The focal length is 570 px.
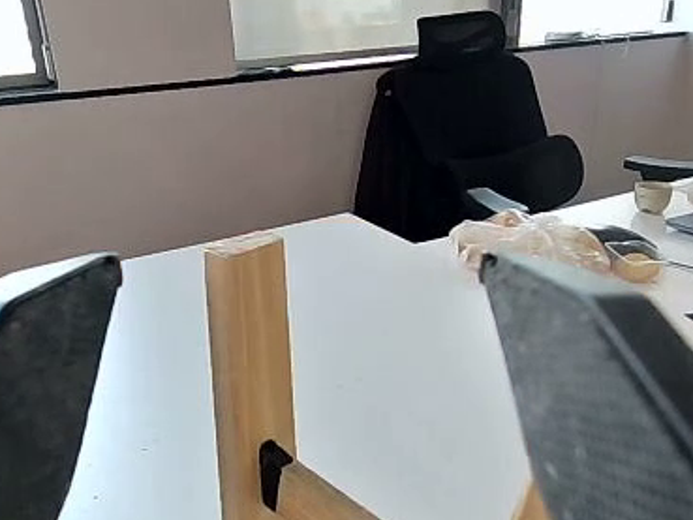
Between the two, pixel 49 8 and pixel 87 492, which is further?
pixel 49 8

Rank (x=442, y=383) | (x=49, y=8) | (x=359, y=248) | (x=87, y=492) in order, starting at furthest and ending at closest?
(x=49, y=8) → (x=359, y=248) → (x=442, y=383) → (x=87, y=492)

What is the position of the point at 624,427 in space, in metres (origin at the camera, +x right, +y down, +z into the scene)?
(0.032, 0.019, 0.068)

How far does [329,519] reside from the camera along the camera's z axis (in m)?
0.17

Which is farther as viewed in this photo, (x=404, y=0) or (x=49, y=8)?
(x=404, y=0)

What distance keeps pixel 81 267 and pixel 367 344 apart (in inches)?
21.07

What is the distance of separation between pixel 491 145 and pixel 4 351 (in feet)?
5.45

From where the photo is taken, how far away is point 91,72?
4.391ft

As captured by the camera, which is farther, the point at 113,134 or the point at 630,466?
the point at 113,134

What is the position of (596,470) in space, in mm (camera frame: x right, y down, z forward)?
(31, 26, 74)

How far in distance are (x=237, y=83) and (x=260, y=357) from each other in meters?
1.43

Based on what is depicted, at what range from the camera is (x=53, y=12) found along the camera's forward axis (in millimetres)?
1268

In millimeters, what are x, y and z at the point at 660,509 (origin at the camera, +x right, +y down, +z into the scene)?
(32, 26, 62)

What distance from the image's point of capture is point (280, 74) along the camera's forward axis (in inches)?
60.30

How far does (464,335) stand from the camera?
2.042 feet

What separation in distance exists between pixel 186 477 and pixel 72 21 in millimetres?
1231

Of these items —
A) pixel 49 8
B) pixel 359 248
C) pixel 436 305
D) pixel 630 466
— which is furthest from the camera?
pixel 49 8

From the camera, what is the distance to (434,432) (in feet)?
1.57

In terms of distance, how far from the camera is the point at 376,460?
45.2 centimetres

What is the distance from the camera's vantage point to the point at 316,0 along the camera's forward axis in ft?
5.43

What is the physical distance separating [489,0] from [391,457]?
72.90 inches

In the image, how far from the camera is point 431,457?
0.46 meters

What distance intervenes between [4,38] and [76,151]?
319 mm
